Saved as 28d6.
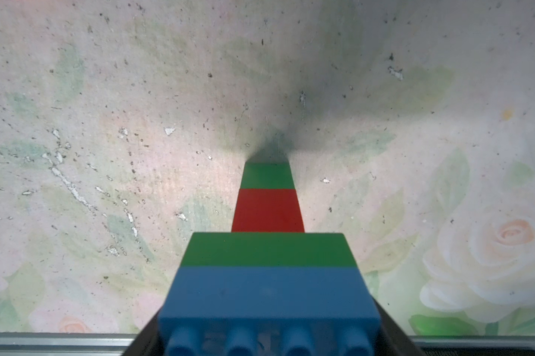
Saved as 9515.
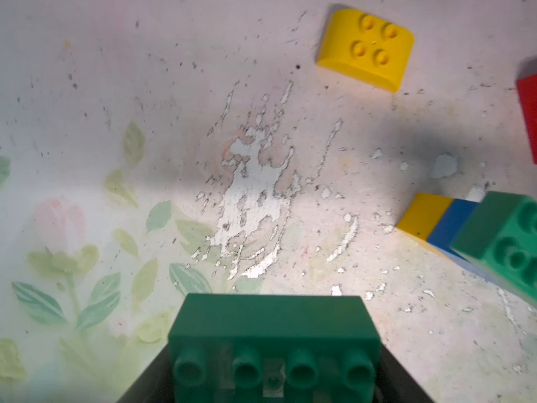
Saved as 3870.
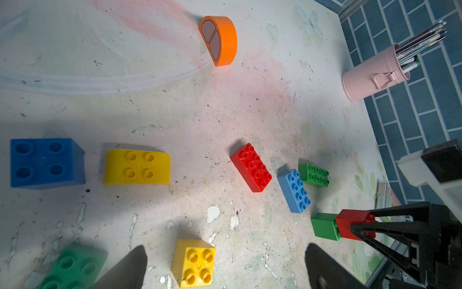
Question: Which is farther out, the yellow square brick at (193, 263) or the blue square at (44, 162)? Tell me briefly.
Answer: The yellow square brick, it's more distant.

